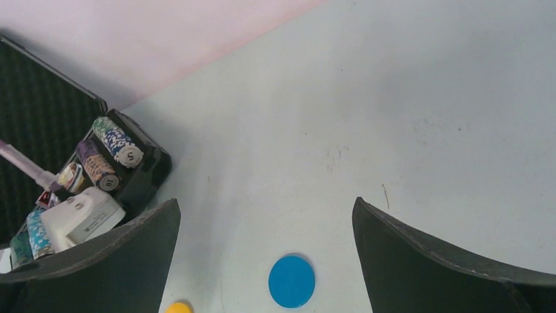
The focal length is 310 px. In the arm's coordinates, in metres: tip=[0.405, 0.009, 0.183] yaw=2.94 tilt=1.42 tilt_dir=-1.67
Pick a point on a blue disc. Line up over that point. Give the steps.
Blue disc: pixel (291, 281)
Where the gripper would land: (369, 268)
Error right in the image: about -0.077 m
Error up in the image: about -0.006 m
Image right, in the arm's axes = (cos(yaw), sin(yaw)) = (cos(2.94), sin(2.94)) = (-0.980, 0.200)
Image up, in the arm's axes = (-sin(yaw), cos(yaw)) = (-0.200, -0.980)
Move = error right * image right + error up * image up = -0.077 * (-0.980, 0.200) + (-0.006) * (-0.200, -0.980) = (0.077, -0.010) m
Target = tip + move = (0.405, 0.009) + (0.077, -0.010) = (0.482, -0.001) m
Distance to move = sqrt(0.077^2 + (-0.010)^2) = 0.078 m
Lined up before the move (within 0.02 m)? 0.078 >= 0.02, so no
